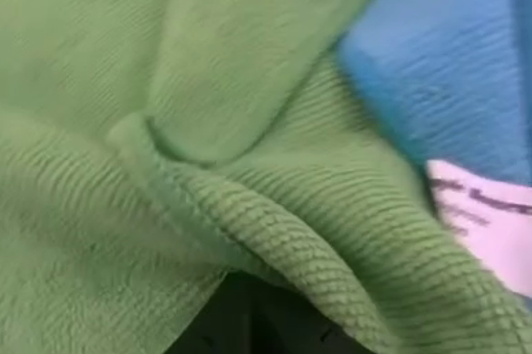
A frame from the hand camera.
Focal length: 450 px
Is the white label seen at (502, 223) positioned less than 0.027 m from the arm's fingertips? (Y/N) N
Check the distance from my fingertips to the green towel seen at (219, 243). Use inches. The gap is 0.7 in.
